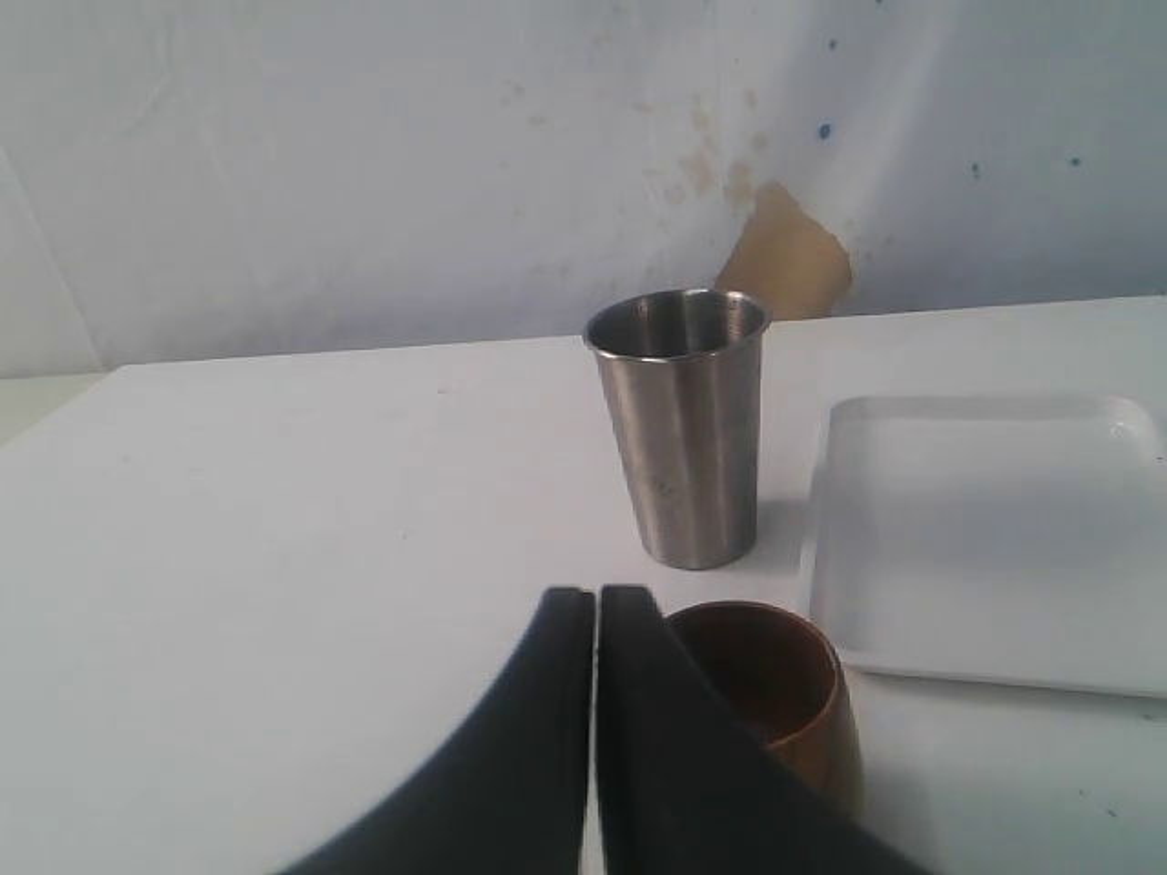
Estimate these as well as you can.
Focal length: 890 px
Tell me the x, y and z of the brown cup as seen from the camera, in millimeters, with x right, y down, z forward.

(64, 97, 294)

quick one: x, y, z of the tumbler from the camera in millimeters? axes x right, y down, z forward.

(42, 13, 383)

